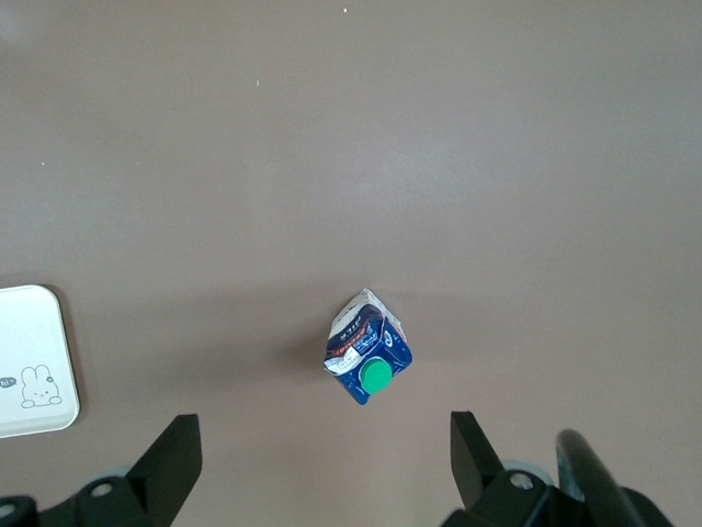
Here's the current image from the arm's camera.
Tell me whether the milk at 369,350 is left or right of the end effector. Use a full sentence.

Measured against the claw, the milk at 369,350 lies right.

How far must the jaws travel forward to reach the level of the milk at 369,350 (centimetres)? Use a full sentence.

To be level with the milk at 369,350, the gripper must still advance 26.0 cm.

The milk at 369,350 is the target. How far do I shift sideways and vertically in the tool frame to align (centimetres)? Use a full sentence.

In the gripper's frame, pointing the fingers straight at the milk at 369,350 calls for a shift of 2.9 cm to the right and 5.7 cm down.

